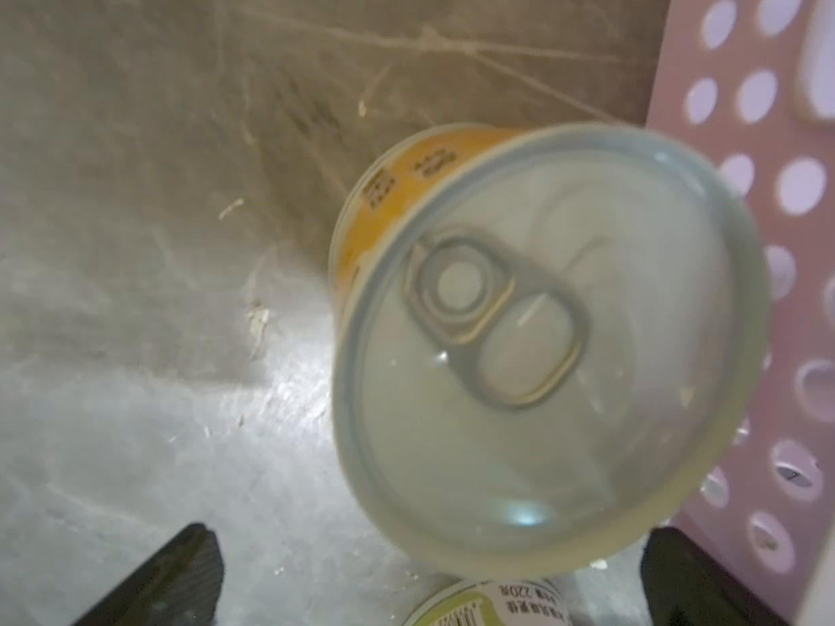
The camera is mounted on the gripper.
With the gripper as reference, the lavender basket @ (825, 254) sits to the right.
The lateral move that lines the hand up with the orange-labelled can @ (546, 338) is 20 millimeters right.
